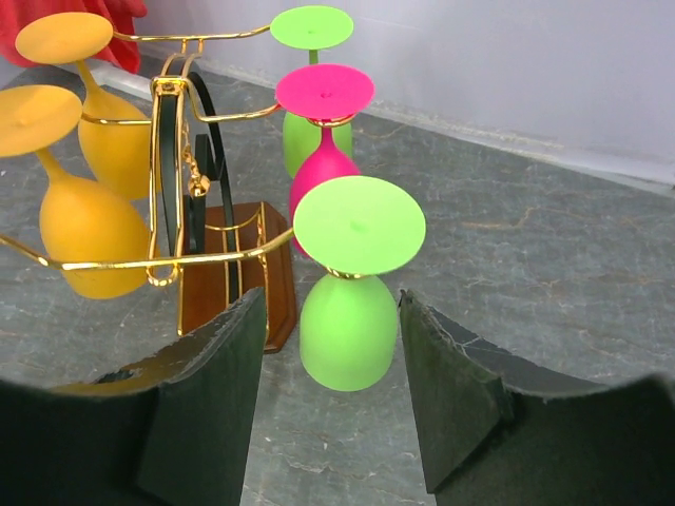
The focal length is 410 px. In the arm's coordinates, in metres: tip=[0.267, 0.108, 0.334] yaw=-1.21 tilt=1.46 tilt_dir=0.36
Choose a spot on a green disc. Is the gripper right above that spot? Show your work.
Green disc: pixel (357, 224)
Where the gripper would land: (332, 442)
Gap right in the picture ≈ 0.014 m
Gap up in the picture ≈ 0.074 m
Picture right, in the arm's axes = (cos(yaw), sin(yaw)) = (cos(-1.21), sin(-1.21)) = (0.353, -0.936)
Picture up, in the arm's axes = (-sin(yaw), cos(yaw)) = (0.936, 0.353)
Move = gap right × picture right + gap up × picture up = 0.014 × (0.353, -0.936) + 0.074 × (0.936, 0.353) = (0.074, 0.013) m
Goal = tip + move = (0.267, 0.108) + (0.074, 0.013) = (0.341, 0.121) m
Length of the move = √(0.074² + 0.013²) = 0.075 m
Lined up (within 0.02 m)? 0.075 ≥ 0.02, so no
